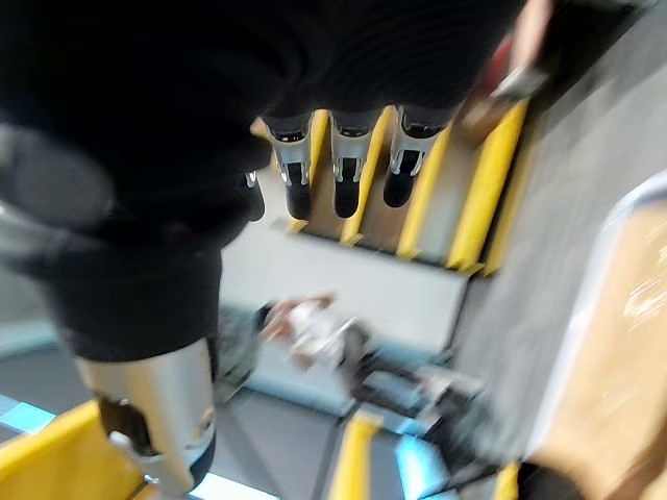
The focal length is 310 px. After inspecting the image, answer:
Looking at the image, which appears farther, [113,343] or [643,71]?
[643,71]

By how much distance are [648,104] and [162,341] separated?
141.2 cm

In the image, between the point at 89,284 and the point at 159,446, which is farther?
the point at 159,446

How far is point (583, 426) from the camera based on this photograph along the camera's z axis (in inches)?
11.76

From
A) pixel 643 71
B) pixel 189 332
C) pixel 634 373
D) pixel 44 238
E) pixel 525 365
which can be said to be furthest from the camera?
pixel 525 365

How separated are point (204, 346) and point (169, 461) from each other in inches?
2.46

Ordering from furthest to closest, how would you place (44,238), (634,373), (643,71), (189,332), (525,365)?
(525,365)
(643,71)
(634,373)
(189,332)
(44,238)

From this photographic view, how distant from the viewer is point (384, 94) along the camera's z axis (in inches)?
3.06

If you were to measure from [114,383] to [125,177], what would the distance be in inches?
2.24

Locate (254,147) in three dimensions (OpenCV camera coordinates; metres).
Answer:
(-0.014, -0.023, 0.065)

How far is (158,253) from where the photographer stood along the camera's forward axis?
0.205ft

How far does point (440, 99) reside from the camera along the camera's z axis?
0.081 m

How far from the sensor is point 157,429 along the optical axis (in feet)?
0.293

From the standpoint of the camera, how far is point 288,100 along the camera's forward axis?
0.256ft

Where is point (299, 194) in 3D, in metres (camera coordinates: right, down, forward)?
(-0.012, -0.032, 0.151)

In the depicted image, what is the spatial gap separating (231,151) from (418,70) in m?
0.046

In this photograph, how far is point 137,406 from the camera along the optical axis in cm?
8.5

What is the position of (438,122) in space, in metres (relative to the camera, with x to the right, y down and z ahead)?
(0.037, -0.046, 0.104)

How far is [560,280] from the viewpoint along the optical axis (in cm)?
118.7

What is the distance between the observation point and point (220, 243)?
72 mm

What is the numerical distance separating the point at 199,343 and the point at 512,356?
1648mm

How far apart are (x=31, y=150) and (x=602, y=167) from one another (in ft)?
4.851
